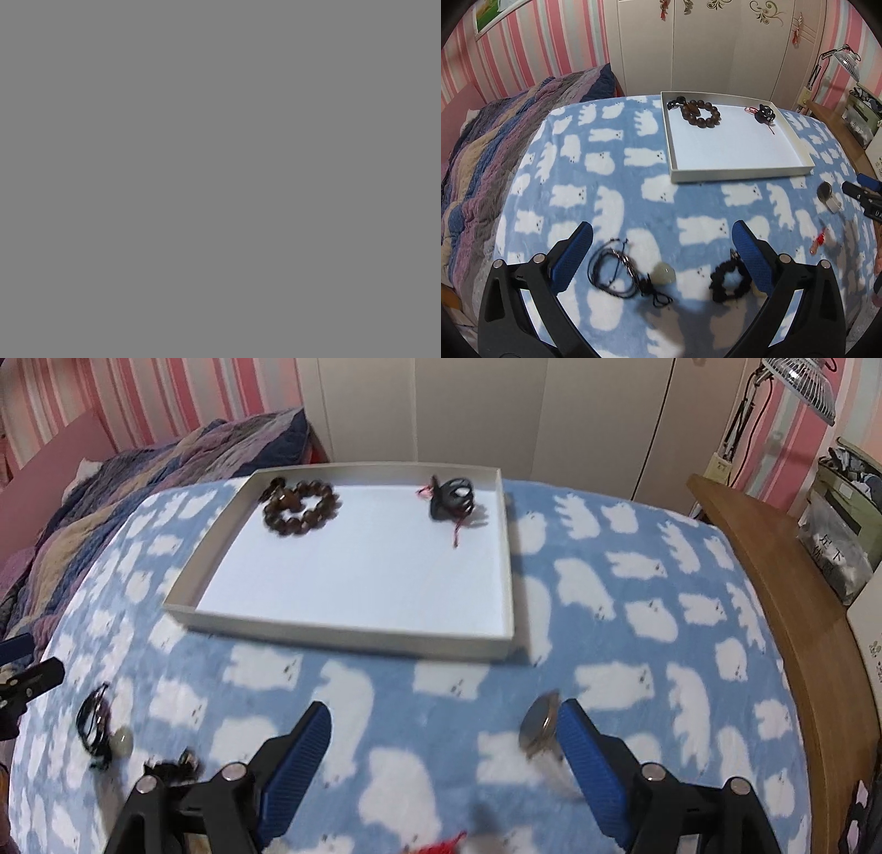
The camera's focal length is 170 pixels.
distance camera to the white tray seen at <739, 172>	26 cm
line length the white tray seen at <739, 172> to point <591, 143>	28 cm
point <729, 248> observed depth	22 cm
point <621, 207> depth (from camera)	25 cm
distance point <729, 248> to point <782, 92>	142 cm
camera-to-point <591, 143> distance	32 cm
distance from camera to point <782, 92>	100 cm
